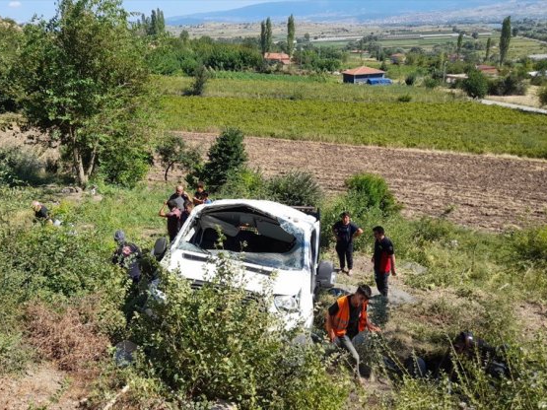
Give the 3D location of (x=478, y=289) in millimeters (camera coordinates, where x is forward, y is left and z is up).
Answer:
(9043, -3751, -1546)

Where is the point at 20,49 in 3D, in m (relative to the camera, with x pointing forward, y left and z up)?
(11.56, 6.30, 3.86)

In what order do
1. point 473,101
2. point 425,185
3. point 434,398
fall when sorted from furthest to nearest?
point 473,101 → point 425,185 → point 434,398

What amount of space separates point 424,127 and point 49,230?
3910cm

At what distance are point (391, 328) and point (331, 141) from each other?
28948 millimetres

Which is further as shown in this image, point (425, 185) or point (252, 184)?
point (425, 185)

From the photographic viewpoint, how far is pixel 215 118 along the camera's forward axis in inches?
1643

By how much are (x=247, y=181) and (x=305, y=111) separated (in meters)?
31.8

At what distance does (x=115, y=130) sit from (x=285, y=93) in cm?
4860

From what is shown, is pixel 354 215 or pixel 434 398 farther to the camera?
pixel 354 215

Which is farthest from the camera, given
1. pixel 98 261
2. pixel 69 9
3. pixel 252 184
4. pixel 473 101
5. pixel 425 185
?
pixel 473 101

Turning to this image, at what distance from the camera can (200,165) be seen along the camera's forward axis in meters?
19.7

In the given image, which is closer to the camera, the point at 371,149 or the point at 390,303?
the point at 390,303

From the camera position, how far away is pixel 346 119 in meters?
44.2

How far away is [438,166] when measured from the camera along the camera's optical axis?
29.2m

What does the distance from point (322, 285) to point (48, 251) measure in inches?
141

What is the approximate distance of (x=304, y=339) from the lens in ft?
15.9

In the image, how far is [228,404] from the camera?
4.02 m

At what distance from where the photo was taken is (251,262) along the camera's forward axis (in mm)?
5807

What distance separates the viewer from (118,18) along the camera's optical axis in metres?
12.1

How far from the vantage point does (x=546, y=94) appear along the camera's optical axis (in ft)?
174

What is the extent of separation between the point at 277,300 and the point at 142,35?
11.0m

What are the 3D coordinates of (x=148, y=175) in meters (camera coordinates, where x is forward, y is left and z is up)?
(21.98, 5.83, 1.35)
